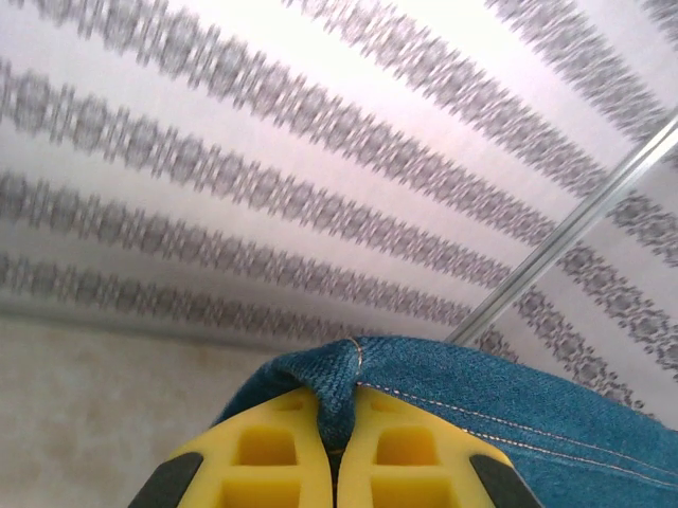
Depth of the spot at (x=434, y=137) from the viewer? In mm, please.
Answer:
663mm
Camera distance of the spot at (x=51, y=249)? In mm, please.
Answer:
593mm
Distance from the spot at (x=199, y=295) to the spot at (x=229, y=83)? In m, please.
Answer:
0.370m
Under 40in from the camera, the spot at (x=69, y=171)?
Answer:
yes
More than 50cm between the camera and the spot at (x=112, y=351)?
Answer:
yes
